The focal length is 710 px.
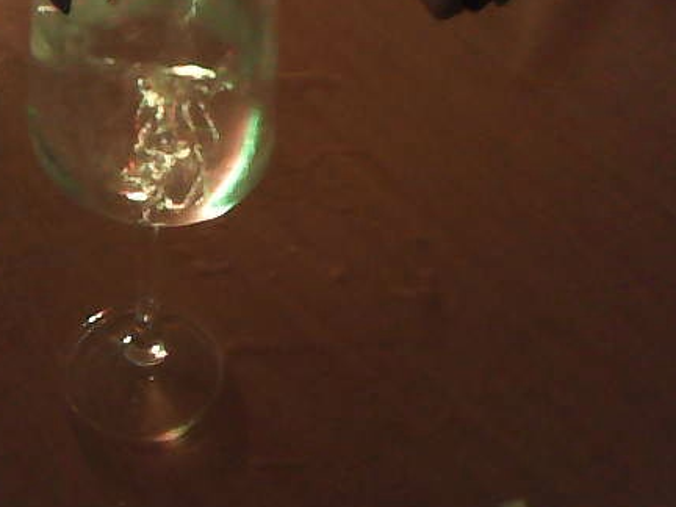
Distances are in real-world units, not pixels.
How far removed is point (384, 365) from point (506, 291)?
0.098 meters

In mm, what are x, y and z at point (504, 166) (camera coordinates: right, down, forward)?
(115, -61, 501)

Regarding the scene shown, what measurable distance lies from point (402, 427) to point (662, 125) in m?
0.376

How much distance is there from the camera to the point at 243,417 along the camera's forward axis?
12.86 inches

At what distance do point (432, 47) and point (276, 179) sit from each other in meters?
0.229

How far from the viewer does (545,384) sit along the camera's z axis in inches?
14.84

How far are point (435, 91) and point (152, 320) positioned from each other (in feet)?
1.005

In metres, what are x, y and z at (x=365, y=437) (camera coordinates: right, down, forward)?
(0.012, 0.085, 0.333)

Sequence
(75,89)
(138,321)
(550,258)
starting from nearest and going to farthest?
(75,89) < (138,321) < (550,258)

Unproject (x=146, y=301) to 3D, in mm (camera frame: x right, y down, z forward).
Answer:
(-96, 24, 350)

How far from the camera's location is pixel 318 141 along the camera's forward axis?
479 millimetres

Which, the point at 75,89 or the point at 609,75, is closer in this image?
the point at 75,89

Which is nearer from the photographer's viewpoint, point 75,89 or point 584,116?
point 75,89

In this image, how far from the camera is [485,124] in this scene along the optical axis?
0.533 m

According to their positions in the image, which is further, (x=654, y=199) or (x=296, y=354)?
(x=654, y=199)

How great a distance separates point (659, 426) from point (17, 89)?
42.6 centimetres

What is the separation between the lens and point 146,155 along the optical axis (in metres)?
0.195

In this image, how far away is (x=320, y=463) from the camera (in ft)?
1.048

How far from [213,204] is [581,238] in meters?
0.317

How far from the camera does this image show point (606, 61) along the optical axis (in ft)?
2.088

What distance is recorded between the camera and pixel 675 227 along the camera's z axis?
0.492 meters

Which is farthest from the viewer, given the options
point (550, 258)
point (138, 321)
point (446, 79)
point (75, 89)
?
point (446, 79)

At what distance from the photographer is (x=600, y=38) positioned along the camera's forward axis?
2.185ft
